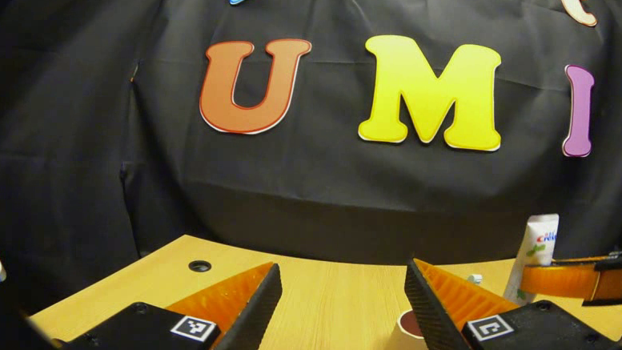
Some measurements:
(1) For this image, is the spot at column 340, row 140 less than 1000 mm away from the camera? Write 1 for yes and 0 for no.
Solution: 1
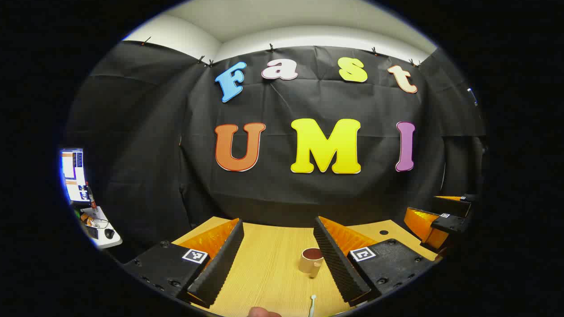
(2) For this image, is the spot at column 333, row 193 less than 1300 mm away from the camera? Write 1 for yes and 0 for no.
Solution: 1
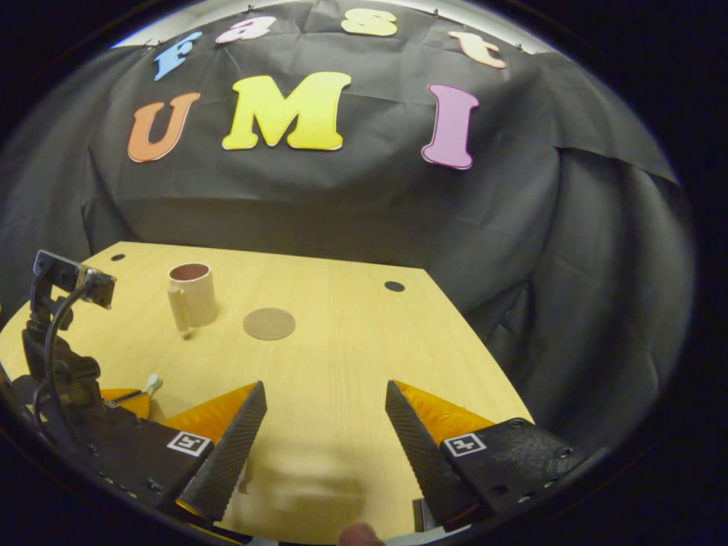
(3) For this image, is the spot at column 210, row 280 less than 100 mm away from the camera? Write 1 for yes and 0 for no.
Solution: 0
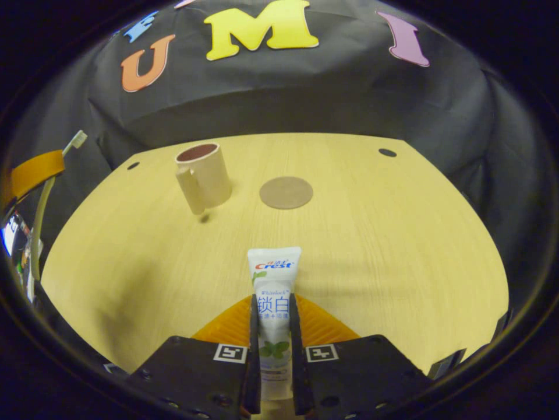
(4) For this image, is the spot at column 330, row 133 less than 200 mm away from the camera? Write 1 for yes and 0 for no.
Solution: 0
